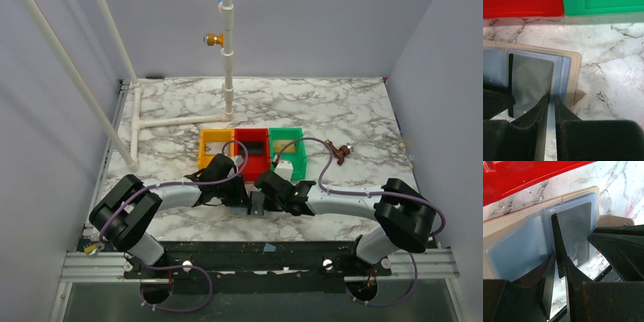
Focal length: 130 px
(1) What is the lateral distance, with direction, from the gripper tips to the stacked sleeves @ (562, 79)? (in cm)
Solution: Centering the tool tip on the stacked sleeves @ (562, 79) calls for a sideways translation of 1.2 cm to the right.
